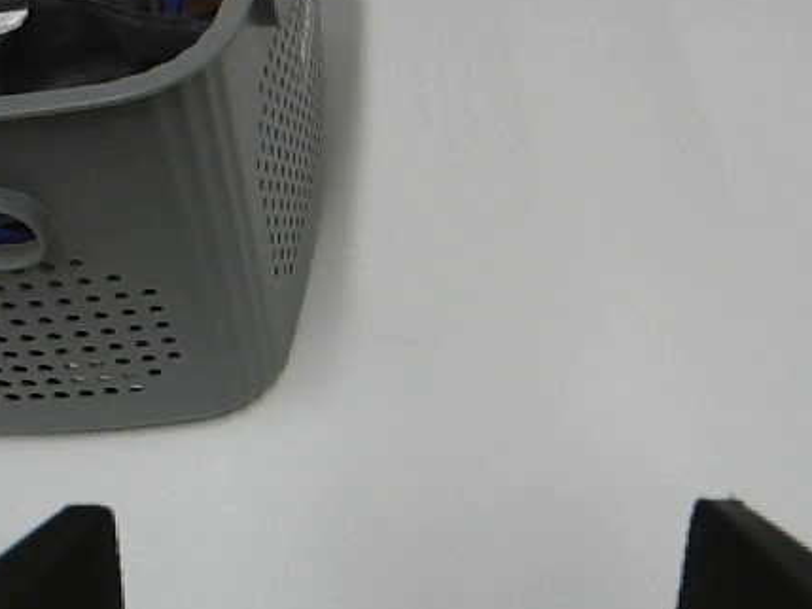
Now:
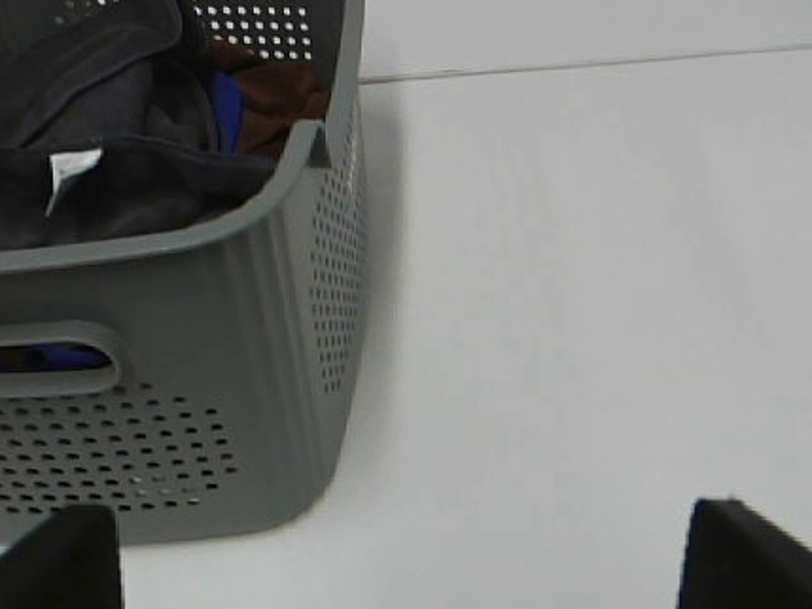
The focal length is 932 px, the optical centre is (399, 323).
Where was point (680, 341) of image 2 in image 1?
[648, 228]
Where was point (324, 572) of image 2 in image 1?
[276, 462]
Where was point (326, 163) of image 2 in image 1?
[273, 21]
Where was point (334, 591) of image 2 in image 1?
[285, 481]
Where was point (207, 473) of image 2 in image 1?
[148, 358]
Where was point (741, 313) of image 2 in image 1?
[712, 200]
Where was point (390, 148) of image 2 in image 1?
[349, 24]
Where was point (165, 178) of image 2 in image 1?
[99, 43]
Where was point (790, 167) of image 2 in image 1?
[768, 49]
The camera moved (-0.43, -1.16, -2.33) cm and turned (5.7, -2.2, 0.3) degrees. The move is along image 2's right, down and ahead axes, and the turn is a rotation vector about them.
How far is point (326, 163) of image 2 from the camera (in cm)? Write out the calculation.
In image 1: (273, 21)
Lens distortion: small
Without the rotation = (273, 21) rotated by (-5.7, 2.2, -0.3) degrees = (311, 122)
Disparity in y = 122 − 163 = -41 px
Pixels from centre = 122 − 323 = -201 px
Depth = (focal length × move down − pixels from centre × move ahead) ÷ disparity = (932 × (-1.16) − (-201) × (-2.33)) ÷ (-41) = (-1081.12 − 468.33) ÷ (-41) = -1549.45 ÷ (-41) = 37.8 cm
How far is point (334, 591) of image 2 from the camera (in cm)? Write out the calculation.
In image 1: (285, 481)
Lens distortion: small
Without the rotation = (285, 481) rotated by (-5.7, 2.2, -0.3) degrees = (320, 578)
Disparity in x = 320 − 334 = -14 px
Pixels from centre = 320 − 399 = -79 px
Depth = (focal length × move right − pixels from centre × move ahead) ÷ disparity = (932 × (-0.43) − (-79) × (-2.33)) ÷ (-14) = (-400.76 − 184.07) ÷ (-14) = -584.83 ÷ (-14) = 41.8 cm
